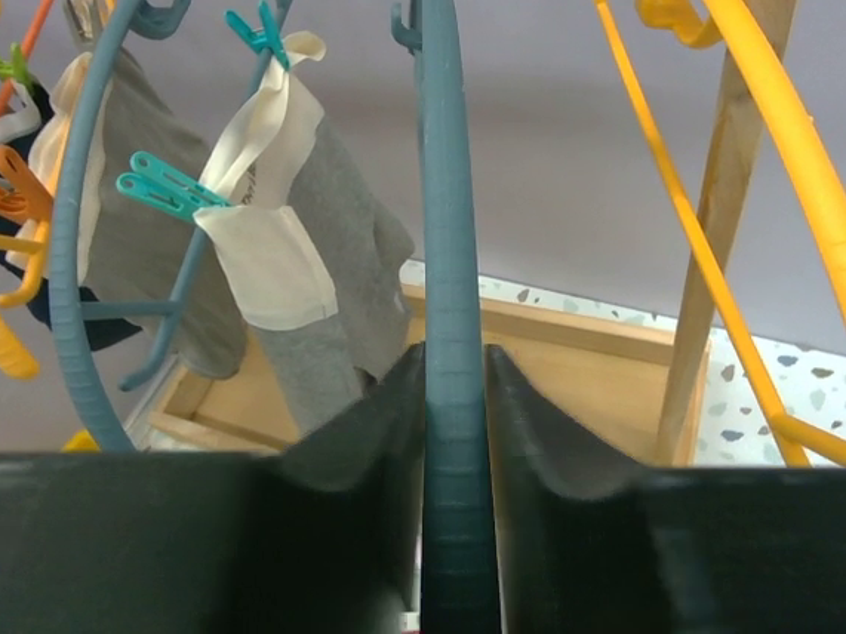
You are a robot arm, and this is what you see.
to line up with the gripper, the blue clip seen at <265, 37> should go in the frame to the right.
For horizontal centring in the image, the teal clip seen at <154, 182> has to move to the right.
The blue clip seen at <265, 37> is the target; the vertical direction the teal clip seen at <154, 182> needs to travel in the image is up.
